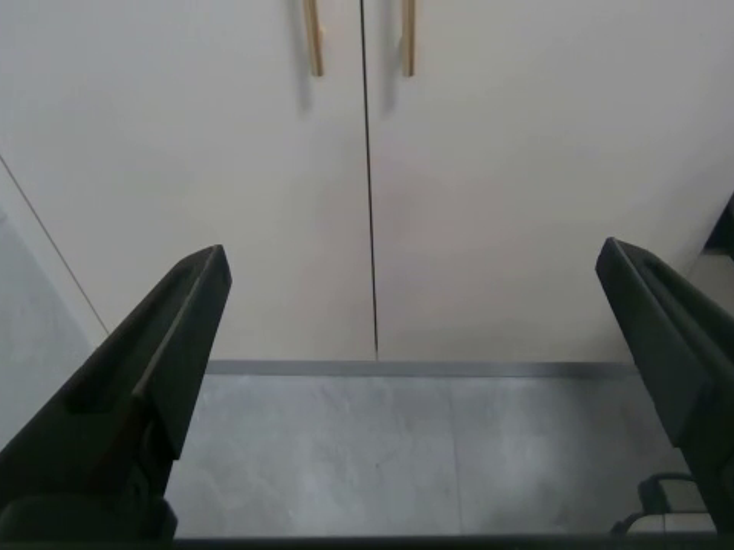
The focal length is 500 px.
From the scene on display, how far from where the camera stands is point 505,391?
2.676 feet

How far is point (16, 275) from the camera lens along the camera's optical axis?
60.2 cm

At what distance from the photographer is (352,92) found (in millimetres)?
457

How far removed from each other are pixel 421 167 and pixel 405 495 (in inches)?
18.38

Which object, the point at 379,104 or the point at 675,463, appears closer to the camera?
the point at 379,104

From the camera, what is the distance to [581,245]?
0.571 metres

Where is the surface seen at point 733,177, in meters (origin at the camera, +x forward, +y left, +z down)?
(0.502, -0.382, -0.101)

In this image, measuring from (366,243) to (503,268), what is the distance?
0.171 metres

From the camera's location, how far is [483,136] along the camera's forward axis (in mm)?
482

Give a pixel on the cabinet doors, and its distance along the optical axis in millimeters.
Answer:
(534,168), 504 millimeters

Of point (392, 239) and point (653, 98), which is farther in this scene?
point (392, 239)

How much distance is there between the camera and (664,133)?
1.546 feet

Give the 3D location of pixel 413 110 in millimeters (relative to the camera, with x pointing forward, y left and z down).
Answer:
(467, -44, -156)

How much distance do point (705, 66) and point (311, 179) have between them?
1.251ft

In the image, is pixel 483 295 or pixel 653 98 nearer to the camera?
pixel 653 98

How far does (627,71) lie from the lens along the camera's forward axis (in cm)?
43.2

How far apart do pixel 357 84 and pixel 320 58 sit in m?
0.043

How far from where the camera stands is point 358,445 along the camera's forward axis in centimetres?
75.4
